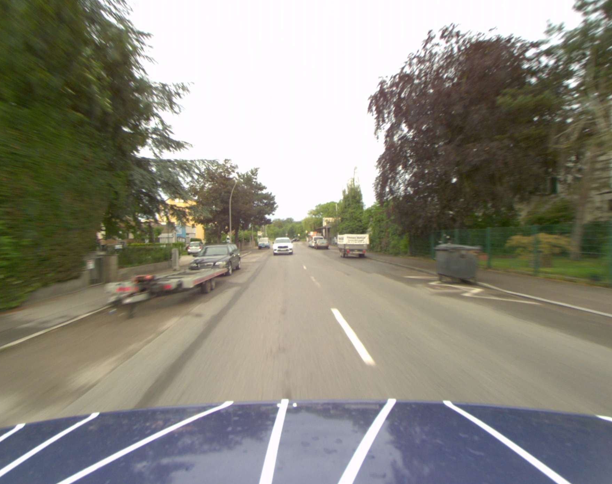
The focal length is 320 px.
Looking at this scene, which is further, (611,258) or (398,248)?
(398,248)

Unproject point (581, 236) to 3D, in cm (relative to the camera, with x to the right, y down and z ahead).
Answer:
(1222, -24, 1495)

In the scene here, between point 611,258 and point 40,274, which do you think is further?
point 611,258

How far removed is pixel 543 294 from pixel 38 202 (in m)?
13.2

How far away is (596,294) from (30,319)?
45.2ft

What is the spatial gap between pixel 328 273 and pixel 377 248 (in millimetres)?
15542

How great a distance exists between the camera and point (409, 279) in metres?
12.7

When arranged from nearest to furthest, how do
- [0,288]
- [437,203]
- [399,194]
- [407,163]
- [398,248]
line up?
1. [0,288]
2. [437,203]
3. [399,194]
4. [407,163]
5. [398,248]

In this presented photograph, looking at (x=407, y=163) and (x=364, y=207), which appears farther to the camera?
(x=364, y=207)

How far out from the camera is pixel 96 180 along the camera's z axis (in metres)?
9.33

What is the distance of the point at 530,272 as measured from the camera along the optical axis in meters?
12.1

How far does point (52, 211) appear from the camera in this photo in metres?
7.73

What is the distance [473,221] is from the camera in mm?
20675

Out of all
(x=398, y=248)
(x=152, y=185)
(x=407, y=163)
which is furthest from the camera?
(x=398, y=248)

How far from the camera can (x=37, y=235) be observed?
7.37 metres

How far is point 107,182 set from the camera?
9.94 meters

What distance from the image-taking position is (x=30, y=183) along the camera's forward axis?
22.9ft

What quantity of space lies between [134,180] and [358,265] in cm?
1236

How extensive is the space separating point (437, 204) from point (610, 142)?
8.00 m

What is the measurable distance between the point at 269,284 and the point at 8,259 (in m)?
7.29

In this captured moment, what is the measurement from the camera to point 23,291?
23.7ft

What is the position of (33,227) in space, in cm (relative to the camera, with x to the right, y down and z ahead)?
(-658, -35, 719)

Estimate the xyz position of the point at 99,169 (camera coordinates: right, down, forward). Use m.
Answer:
(-6.41, -2.24, 9.37)
